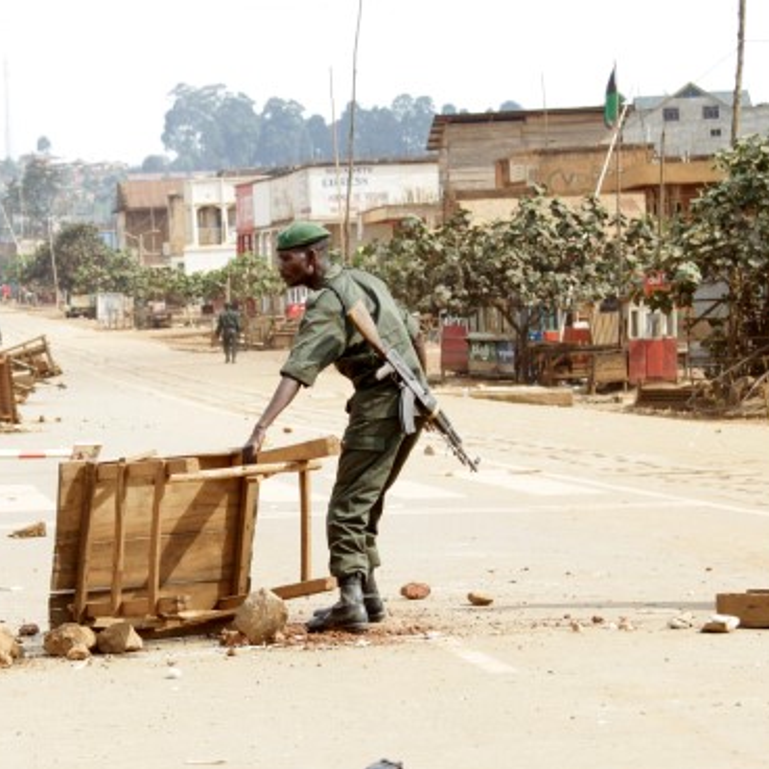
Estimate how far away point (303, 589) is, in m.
10.633
